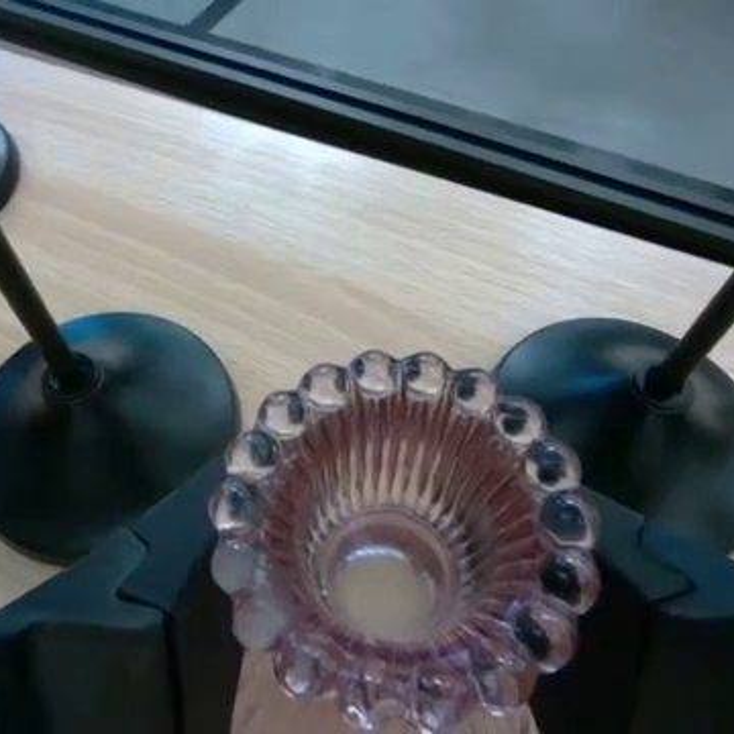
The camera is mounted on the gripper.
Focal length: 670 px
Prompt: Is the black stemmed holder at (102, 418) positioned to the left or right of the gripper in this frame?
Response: left

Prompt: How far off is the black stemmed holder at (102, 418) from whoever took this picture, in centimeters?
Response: 15.2

